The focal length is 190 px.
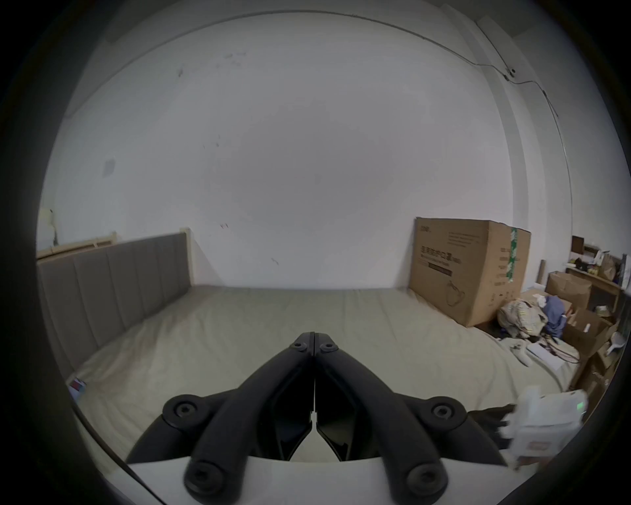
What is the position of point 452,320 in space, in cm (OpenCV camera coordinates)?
(68.9, 33.9, 74.0)

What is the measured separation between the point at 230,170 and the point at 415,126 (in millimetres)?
1361

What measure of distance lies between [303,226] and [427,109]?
139.4 cm

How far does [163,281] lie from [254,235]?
24.24 inches

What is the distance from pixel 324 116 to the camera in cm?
102.3

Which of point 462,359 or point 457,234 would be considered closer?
point 462,359

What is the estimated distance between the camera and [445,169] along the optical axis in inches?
44.67

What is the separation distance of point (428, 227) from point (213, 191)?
1400 millimetres

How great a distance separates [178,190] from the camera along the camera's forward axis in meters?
1.026

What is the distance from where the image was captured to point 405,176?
112.8 centimetres

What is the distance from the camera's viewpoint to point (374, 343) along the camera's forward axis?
617 millimetres

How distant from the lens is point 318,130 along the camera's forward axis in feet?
3.411

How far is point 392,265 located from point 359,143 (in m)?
0.858

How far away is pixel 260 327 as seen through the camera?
694mm

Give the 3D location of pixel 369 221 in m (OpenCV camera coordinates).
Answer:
(0.350, -0.203, 1.167)

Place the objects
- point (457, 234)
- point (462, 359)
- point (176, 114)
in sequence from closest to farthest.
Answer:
point (462, 359)
point (457, 234)
point (176, 114)

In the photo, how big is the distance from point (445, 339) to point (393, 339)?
23.7 centimetres

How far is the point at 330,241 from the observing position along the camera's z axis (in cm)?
117.0

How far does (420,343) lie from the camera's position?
59.2 cm

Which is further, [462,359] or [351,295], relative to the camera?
[351,295]

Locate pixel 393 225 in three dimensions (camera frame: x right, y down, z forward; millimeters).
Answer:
(525, -187, 1184)

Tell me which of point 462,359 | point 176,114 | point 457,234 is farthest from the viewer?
point 176,114
